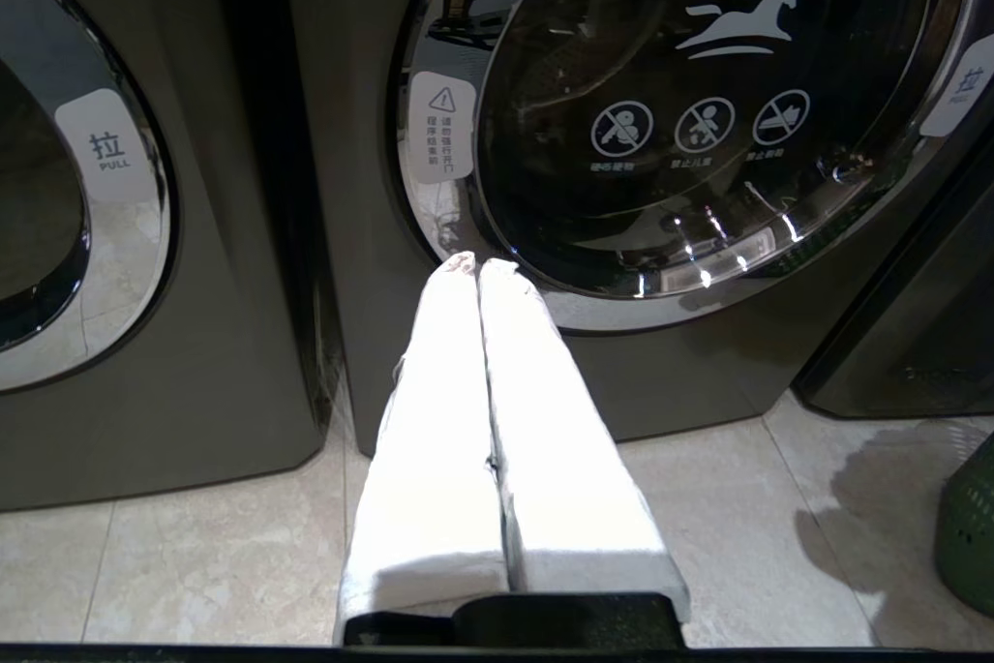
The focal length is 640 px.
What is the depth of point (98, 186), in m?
0.518
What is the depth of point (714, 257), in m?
0.687
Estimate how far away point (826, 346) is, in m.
0.942
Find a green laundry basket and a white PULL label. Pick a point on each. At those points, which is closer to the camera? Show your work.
Green laundry basket: pixel (987, 511), depth ≈ 77.0 cm
White PULL label: pixel (441, 95), depth ≈ 49.4 cm
Depths: 49.4 < 77.0
Answer: white PULL label
